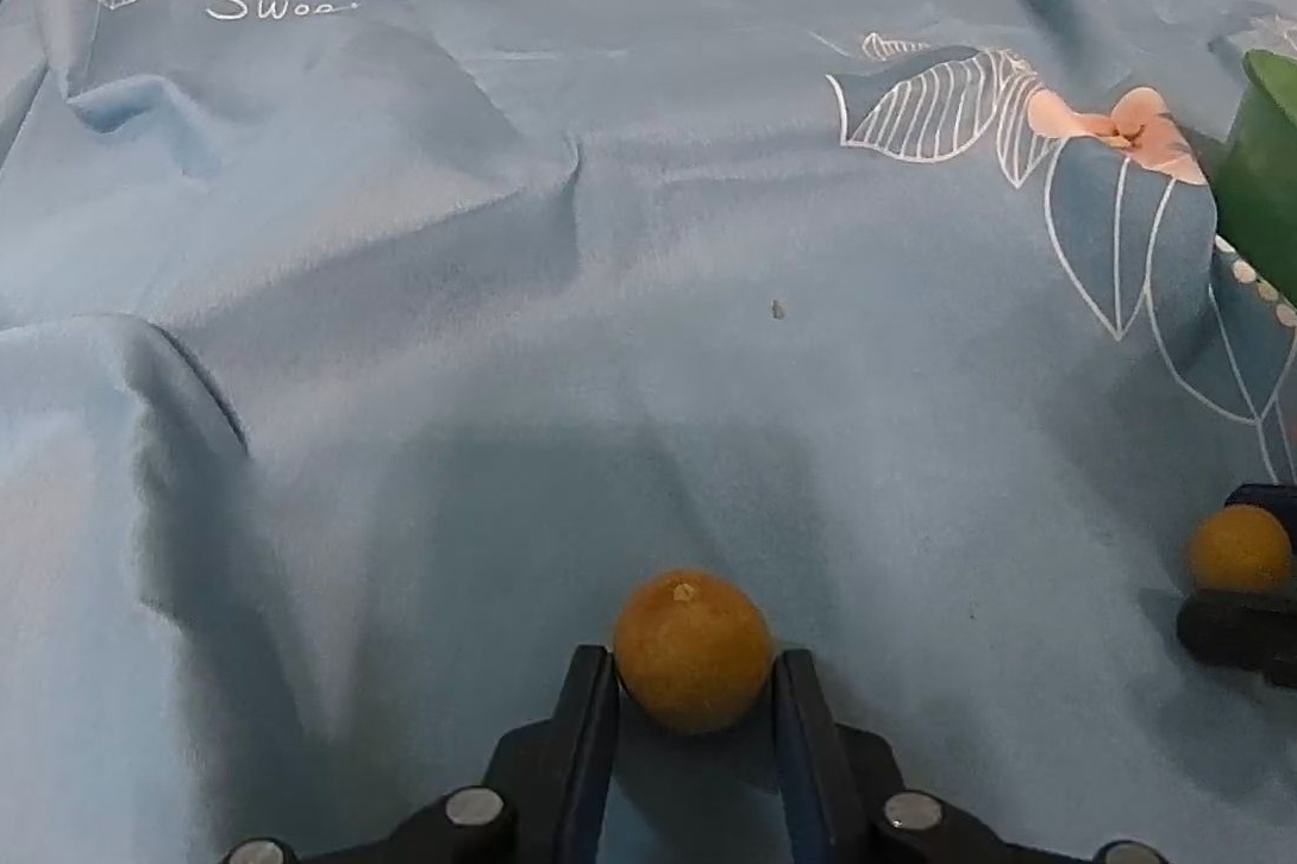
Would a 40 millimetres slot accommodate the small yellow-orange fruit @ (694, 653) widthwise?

Yes.

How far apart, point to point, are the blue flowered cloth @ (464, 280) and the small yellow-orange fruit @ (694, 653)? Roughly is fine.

101 millimetres.

